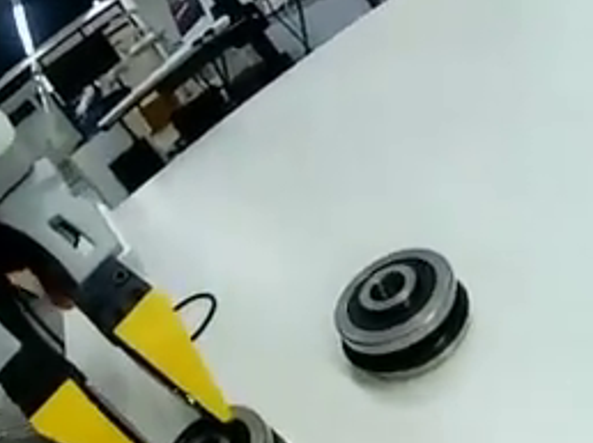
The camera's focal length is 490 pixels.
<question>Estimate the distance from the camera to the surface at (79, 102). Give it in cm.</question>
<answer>372.6 cm</answer>
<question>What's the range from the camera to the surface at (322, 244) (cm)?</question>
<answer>23.7 cm</answer>
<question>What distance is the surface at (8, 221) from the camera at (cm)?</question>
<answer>16.4 cm</answer>
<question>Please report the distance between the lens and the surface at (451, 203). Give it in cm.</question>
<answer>20.4 cm</answer>
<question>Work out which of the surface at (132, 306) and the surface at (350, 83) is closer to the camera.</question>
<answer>the surface at (132, 306)</answer>
